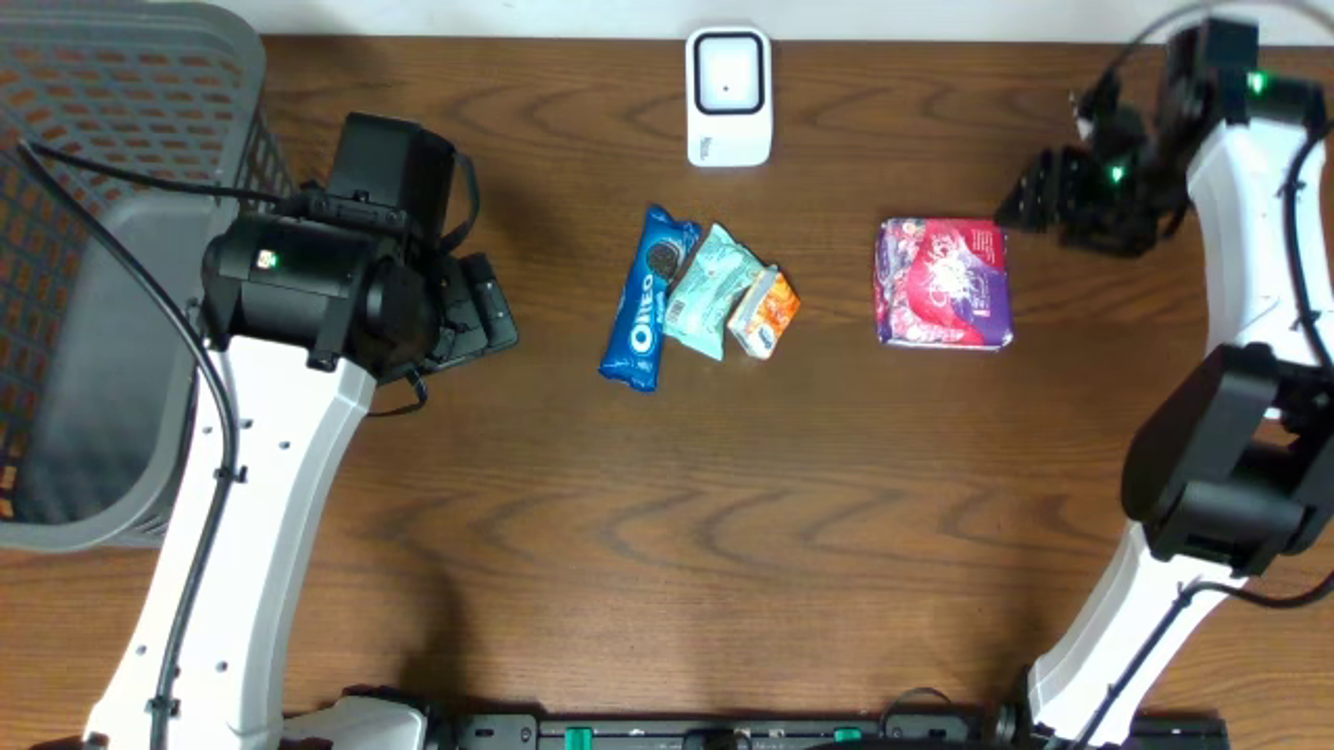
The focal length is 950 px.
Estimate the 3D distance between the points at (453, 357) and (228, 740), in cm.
27.5
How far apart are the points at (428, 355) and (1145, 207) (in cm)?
54.1
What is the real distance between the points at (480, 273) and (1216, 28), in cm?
54.8
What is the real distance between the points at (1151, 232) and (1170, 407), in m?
0.305
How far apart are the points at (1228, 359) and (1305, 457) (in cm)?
10.2
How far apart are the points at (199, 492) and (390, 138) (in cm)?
19.5
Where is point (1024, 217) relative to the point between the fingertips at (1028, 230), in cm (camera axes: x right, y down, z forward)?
-3.5, 0.2, -8.3
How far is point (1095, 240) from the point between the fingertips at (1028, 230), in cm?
9.5
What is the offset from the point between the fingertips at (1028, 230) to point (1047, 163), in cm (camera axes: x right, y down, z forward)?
-1.6, -4.3, -8.3
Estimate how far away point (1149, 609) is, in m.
0.584
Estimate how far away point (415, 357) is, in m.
0.557
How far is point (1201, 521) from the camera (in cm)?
53.0
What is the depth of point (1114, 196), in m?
0.739
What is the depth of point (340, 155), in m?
0.482
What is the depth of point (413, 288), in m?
0.467
